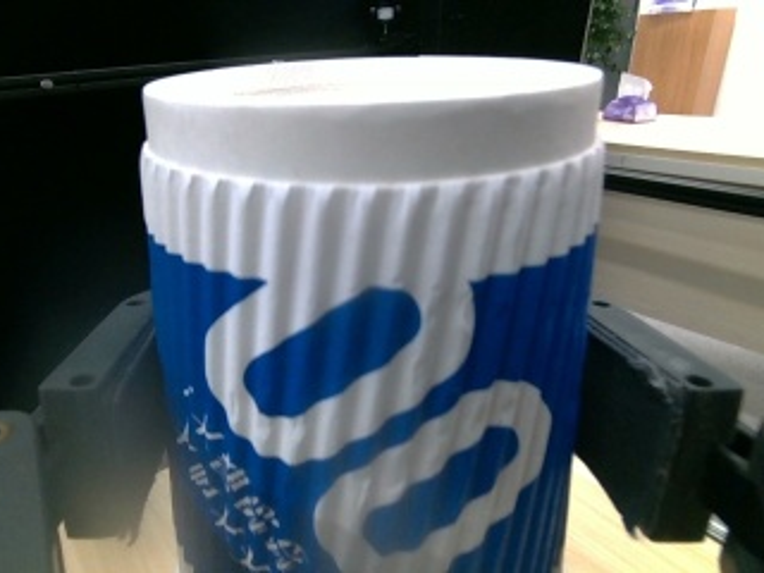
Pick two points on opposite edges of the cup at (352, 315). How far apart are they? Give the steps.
Actual size ≈ 5.4 cm
Endpoints: (156, 315), (583, 315)
Apparent size = 583 - 156 = 427 px
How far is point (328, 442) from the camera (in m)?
0.058
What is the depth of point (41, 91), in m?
1.015
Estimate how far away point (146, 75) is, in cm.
109.9
